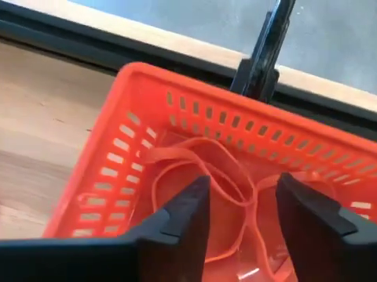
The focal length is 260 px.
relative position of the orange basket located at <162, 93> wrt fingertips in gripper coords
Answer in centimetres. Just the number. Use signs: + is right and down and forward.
-4, -3, +2
